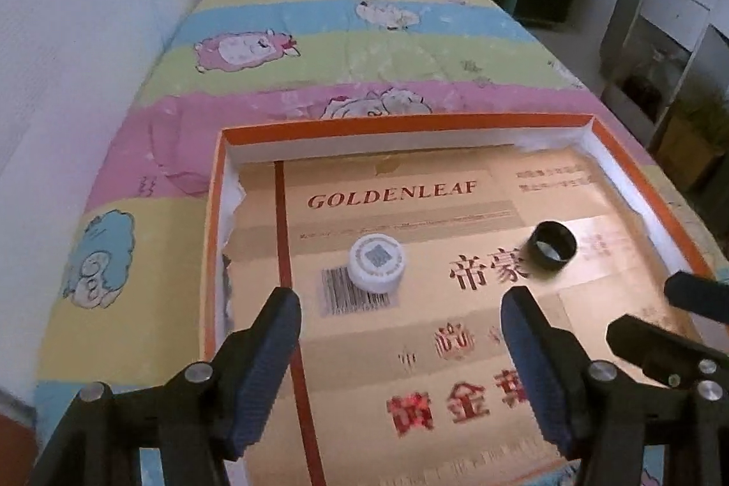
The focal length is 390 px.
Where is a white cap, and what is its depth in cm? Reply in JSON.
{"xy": [377, 259], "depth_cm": 19.7}
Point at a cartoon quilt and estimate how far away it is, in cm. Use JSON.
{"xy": [296, 49], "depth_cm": 39.3}
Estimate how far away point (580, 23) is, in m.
2.099
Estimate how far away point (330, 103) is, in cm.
32.3
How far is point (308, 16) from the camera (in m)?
0.464
